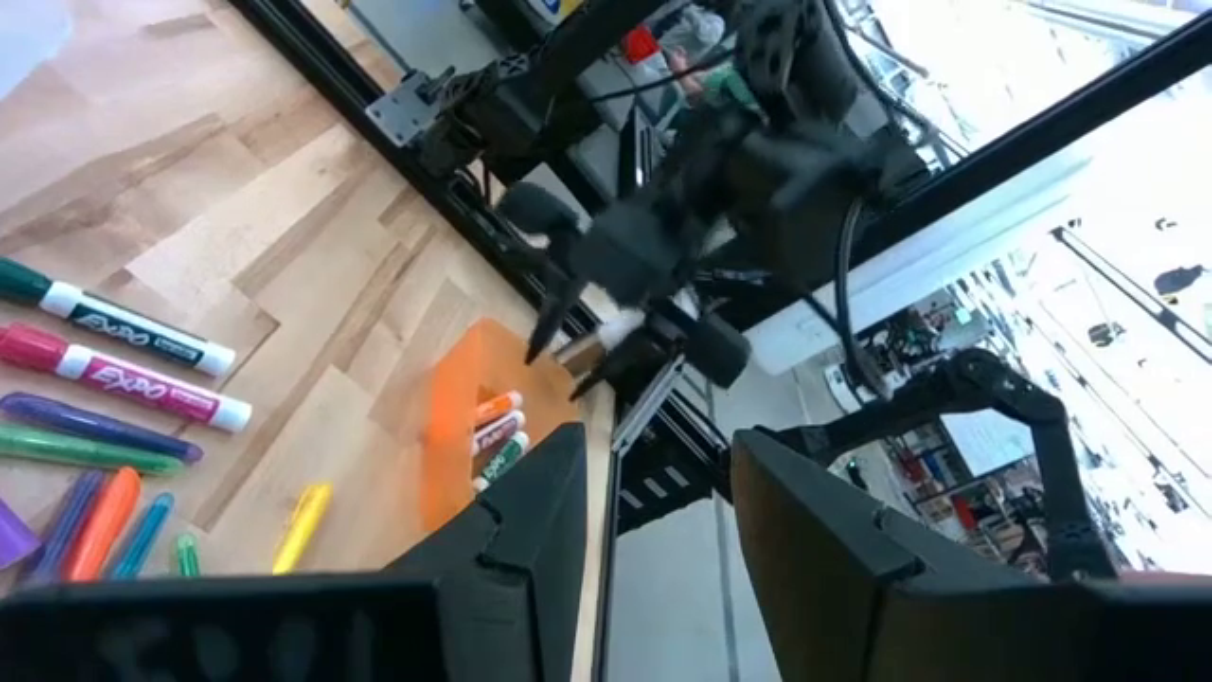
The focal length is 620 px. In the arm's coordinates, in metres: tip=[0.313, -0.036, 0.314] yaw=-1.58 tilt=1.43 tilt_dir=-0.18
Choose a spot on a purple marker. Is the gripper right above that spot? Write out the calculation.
Purple marker: pixel (40, 410)
Spot straight below the gripper: below the picture
Offset right in the picture ≈ -0.093 m
Offset up in the picture ≈ 0.144 m
Picture right, in the arm's axes = (cos(yaw), sin(yaw)) = (cos(-1.58), sin(-1.58)) = (-0.009, -1.000)
Picture up, in the arm's axes = (-sin(yaw), cos(yaw)) = (1.000, -0.009)
Move = offset right × picture right + offset up × picture up = -0.093 × (-0.009, -1.000) + 0.144 × (1.000, -0.009) = (0.145, 0.092) m
Goal = tip + move = (0.313, -0.036) + (0.145, 0.092) = (0.458, 0.056) m
Length of the move = √(0.145² + 0.092²) = 0.172 m
Lined up (within 0.02 m)? 0.172 ≥ 0.02, so no
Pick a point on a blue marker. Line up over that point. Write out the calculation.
Blue marker: pixel (127, 565)
Spot straight below the gripper: below the picture
Offset right in the picture ≈ -0.020 m
Offset up in the picture ≈ 0.102 m
Picture right, in the arm's axes = (cos(yaw), sin(yaw)) = (cos(-1.58), sin(-1.58)) = (-0.009, -1.000)
Picture up, in the arm's axes = (-sin(yaw), cos(yaw)) = (1.000, -0.009)
Move = offset right × picture right + offset up × picture up = -0.020 × (-0.009, -1.000) + 0.102 × (1.000, -0.009) = (0.102, 0.019) m
Goal = tip + move = (0.313, -0.036) + (0.102, 0.019) = (0.415, -0.017) m
Length of the move = √(0.102² + 0.019²) = 0.104 m
Lined up before the move (within 0.02 m)? 0.104 ≥ 0.02, so no
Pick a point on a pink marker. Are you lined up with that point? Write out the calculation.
Pink marker: pixel (35, 349)
Spot straight below the gripper: below the picture
Offset right in the picture ≈ -0.114 m
Offset up in the picture ≈ 0.162 m
Picture right, in the arm's axes = (cos(yaw), sin(yaw)) = (cos(-1.58), sin(-1.58)) = (-0.009, -1.000)
Picture up, in the arm's axes = (-sin(yaw), cos(yaw)) = (1.000, -0.009)
Move = offset right × picture right + offset up × picture up = -0.114 × (-0.009, -1.000) + 0.162 × (1.000, -0.009) = (0.163, 0.113) m
Goal = tip + move = (0.313, -0.036) + (0.163, 0.113) = (0.476, 0.077) m
Length of the move = √(0.163² + 0.113²) = 0.198 m
Lined up (within 0.02 m)? 0.198 ≥ 0.02, so no
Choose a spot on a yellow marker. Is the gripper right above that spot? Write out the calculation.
Yellow marker: pixel (313, 502)
Spot straight below the gripper: below the picture
Offset right in the picture ≈ 0.041 m
Offset up in the picture ≈ 0.184 m
Picture right, in the arm's axes = (cos(yaw), sin(yaw)) = (cos(-1.58), sin(-1.58)) = (-0.009, -1.000)
Picture up, in the arm's axes = (-sin(yaw), cos(yaw)) = (1.000, -0.009)
Move = offset right × picture right + offset up × picture up = 0.041 × (-0.009, -1.000) + 0.184 × (1.000, -0.009) = (0.184, -0.043) m
Goal = tip + move = (0.313, -0.036) + (0.184, -0.043) = (0.497, -0.079) m
Length of the move = √(0.184² + (-0.043)²) = 0.189 m
Lined up (within 0.02 m)? 0.189 ≥ 0.02, so no
